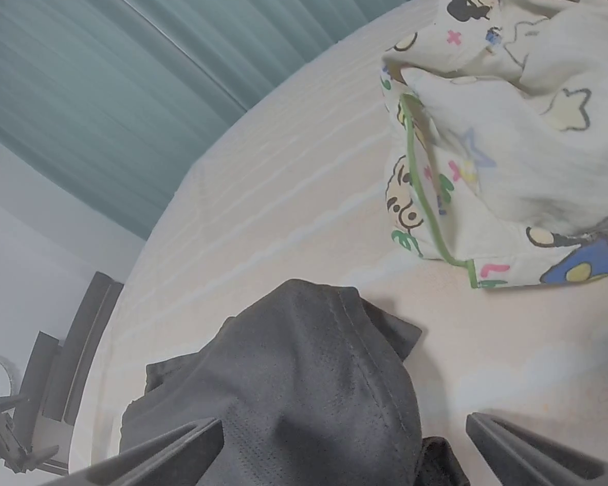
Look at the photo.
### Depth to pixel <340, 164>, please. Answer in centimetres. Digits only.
26.4

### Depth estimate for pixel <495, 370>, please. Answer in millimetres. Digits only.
83

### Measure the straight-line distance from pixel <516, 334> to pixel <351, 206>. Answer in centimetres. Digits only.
15.0

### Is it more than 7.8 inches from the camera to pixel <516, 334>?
no

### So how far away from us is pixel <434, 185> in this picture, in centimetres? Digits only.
9.7

